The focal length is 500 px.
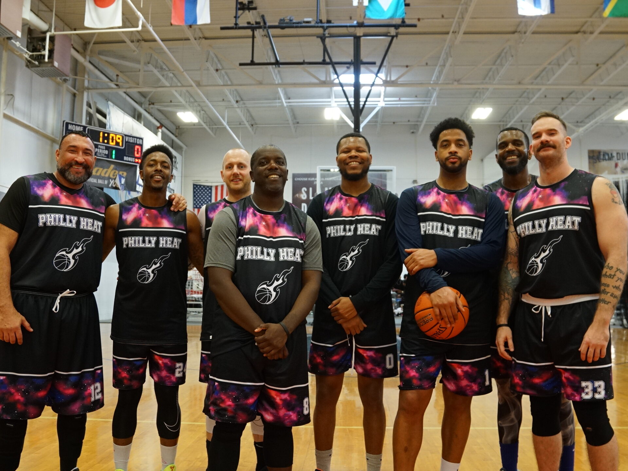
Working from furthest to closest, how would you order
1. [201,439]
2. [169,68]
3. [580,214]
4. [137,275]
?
1. [169,68]
2. [201,439]
3. [137,275]
4. [580,214]

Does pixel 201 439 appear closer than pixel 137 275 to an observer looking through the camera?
No

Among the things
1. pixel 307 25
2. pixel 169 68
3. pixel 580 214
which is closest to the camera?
pixel 580 214

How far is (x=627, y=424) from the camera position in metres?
3.80

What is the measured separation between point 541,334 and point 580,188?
663 mm

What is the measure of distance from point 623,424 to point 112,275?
532 inches

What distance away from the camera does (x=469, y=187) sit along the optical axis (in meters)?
2.52

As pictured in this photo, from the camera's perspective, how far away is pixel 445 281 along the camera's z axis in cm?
233

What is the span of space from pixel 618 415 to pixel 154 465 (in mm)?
3635

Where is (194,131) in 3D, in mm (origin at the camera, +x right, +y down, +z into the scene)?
(-4431, -3883, 18631)

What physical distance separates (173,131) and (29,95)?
7.20 m

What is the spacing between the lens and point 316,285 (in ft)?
7.20

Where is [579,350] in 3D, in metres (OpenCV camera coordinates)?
(1.10, 0.48, 2.04)

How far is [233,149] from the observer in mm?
3052

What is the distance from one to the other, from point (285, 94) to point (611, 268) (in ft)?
46.9

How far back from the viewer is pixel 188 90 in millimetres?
15211

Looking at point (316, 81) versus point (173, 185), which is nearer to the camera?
point (316, 81)

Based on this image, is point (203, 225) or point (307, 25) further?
point (307, 25)

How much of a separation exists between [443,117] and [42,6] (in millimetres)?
12068

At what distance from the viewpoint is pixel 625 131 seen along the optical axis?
17144 mm

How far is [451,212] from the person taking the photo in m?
2.45

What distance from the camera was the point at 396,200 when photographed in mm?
2727

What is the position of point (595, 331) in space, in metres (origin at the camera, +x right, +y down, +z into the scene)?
(1.14, 0.39, 1.99)
